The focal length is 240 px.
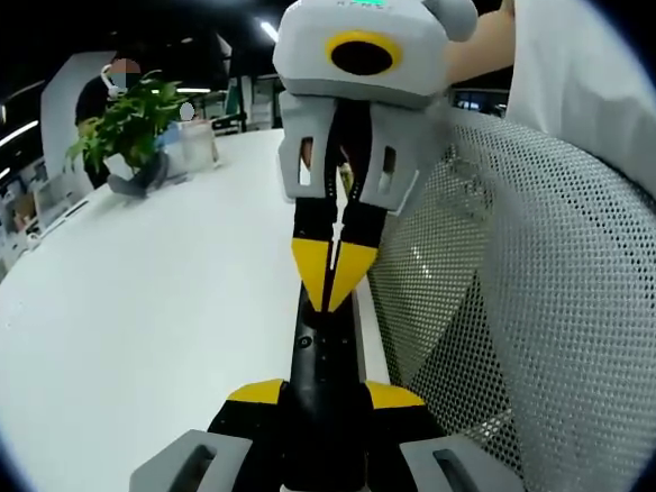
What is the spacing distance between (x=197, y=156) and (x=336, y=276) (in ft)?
1.856

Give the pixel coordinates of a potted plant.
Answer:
[130,115]

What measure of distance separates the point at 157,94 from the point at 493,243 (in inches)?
28.76

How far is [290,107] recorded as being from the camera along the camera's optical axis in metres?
0.102

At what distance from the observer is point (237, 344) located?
0.473ft

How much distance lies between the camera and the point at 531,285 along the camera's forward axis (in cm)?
9.9

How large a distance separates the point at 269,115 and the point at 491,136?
560.9cm

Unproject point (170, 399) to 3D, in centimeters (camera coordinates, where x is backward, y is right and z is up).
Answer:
(-10.2, -10.1, -9.4)

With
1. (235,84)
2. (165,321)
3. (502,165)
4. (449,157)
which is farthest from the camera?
(235,84)

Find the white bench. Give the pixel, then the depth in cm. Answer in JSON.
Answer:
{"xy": [158, 300], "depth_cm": 17.4}

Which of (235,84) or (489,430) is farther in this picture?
(235,84)

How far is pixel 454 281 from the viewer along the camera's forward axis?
0.151 metres

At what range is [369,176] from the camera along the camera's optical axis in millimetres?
114

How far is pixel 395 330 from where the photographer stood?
175 millimetres

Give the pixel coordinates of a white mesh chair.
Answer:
(540, 311)

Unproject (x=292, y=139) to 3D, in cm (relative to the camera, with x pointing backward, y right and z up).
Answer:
(-11.2, -1.8, 5.4)

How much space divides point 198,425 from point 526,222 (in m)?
0.233

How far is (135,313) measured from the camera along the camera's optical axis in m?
0.158

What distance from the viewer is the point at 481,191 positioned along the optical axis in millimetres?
147

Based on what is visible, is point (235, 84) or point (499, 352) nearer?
point (499, 352)
